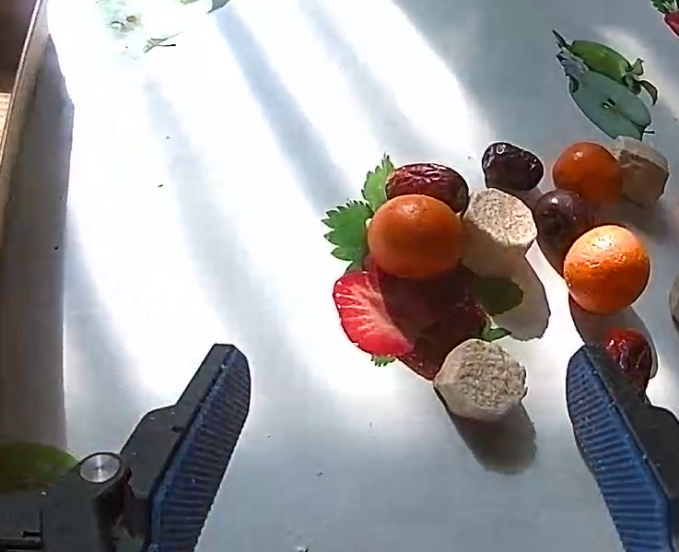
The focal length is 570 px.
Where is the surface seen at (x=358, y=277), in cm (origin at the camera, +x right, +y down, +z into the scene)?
(0.7, 0.1, 20.6)

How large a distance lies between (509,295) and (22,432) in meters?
0.184

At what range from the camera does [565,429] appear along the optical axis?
0.633 feet

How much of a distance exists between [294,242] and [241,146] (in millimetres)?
48

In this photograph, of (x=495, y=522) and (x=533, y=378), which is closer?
(x=495, y=522)

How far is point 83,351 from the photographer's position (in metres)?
0.172

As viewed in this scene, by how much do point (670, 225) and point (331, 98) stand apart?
0.182 meters

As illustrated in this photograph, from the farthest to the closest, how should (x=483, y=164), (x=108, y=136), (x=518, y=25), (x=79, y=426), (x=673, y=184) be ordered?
(x=518, y=25), (x=673, y=184), (x=483, y=164), (x=108, y=136), (x=79, y=426)

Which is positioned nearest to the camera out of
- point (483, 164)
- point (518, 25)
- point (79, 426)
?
point (79, 426)

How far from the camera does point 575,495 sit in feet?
0.595

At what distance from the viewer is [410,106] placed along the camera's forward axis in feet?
0.823

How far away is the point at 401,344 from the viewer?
19.8 cm

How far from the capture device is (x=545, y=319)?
0.702 feet

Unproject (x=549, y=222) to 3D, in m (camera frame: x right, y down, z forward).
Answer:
(0.087, -0.021, 0.222)

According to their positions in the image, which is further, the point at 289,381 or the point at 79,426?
the point at 289,381

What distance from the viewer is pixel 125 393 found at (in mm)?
170

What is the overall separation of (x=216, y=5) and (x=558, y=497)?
267 millimetres

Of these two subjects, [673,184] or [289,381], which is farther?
[673,184]

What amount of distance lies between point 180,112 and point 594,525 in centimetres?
22.8

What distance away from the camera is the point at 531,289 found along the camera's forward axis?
21.9 cm

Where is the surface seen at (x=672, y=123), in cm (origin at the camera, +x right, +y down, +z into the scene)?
(20.4, -9.0, 29.6)

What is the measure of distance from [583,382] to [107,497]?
89 mm

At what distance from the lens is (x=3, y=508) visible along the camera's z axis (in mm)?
76
